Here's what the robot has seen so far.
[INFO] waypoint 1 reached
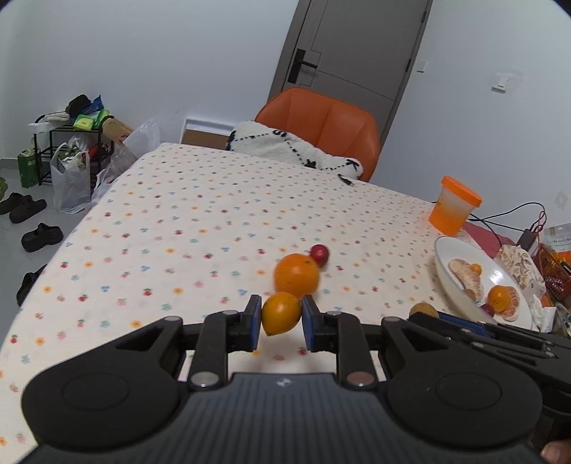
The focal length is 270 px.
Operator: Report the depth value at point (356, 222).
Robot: Around 39.6 cm.
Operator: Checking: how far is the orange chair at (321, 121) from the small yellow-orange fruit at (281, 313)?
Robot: Roughly 95.3 cm.
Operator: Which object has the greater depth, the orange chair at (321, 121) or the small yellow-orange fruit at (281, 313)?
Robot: The orange chair is farther.
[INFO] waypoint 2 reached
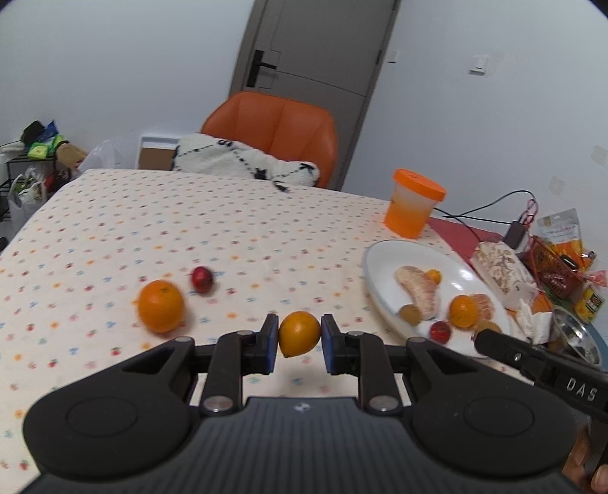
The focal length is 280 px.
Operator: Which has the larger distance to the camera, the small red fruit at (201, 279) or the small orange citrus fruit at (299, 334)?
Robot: the small red fruit
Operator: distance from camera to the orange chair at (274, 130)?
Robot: It's about 92.2 cm away.
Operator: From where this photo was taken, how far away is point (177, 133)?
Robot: Somewhere near 144.1 cm.
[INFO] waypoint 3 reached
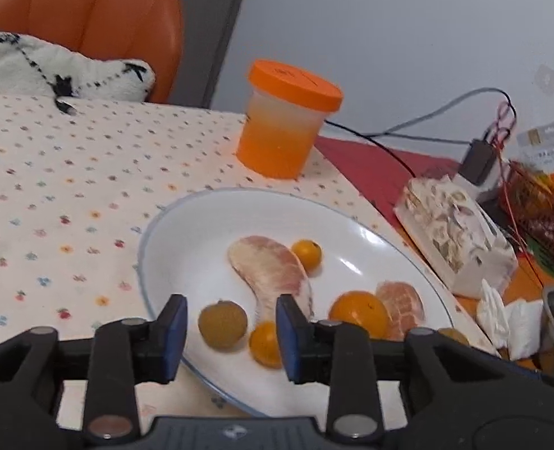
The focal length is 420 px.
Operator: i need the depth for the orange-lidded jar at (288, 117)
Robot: It's 40.4 cm away.
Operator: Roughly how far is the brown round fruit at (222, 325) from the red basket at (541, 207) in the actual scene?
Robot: It's about 62.5 cm.
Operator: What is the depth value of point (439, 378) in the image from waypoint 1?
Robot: Depth: 5.3 cm.
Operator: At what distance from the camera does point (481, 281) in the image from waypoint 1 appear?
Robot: It's 34.4 cm away.
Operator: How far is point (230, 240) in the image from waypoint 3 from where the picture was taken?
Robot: 29.5 cm, roughly.
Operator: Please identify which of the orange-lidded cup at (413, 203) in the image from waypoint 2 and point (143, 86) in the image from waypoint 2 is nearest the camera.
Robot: It's the orange-lidded cup at (413, 203) in the image from waypoint 2.
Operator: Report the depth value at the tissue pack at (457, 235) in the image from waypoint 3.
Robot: About 36.9 cm from the camera.
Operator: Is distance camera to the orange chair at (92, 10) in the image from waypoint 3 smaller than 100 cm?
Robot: yes
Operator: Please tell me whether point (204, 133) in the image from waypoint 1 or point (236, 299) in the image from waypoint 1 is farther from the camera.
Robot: Point (204, 133) in the image from waypoint 1, it's more distant.
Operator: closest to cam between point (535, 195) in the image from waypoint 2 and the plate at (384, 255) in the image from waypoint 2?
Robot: The plate at (384, 255) in the image from waypoint 2 is closest.
